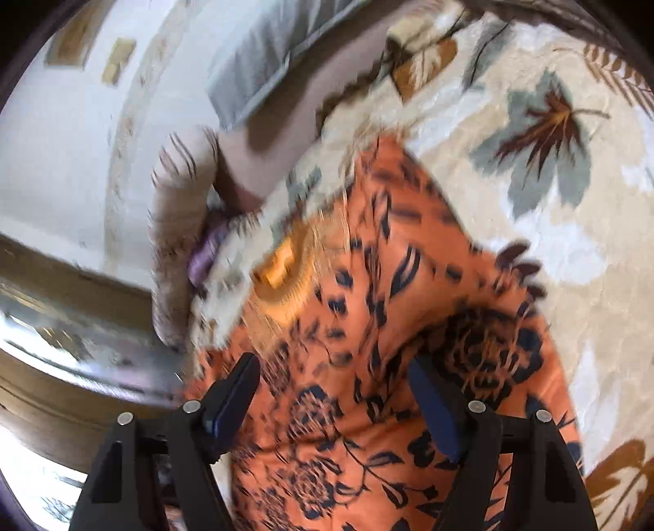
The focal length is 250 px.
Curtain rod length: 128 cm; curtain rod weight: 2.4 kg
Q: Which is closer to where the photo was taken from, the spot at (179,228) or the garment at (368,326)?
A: Looks like the garment.
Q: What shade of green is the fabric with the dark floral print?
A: It's orange, not green.
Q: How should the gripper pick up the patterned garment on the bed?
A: Pinch a raised fold of the fabric gently and lift slowly so it doesn't snag or tear.
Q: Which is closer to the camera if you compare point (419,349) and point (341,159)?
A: It's point (419,349).
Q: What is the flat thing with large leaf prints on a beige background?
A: A leaf-patterned bed covering
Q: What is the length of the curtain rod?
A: The curtain rod is 128 cm long.
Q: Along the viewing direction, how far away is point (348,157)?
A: Estimated at 32.8 cm.
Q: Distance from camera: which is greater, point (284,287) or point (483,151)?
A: That's point (284,287).
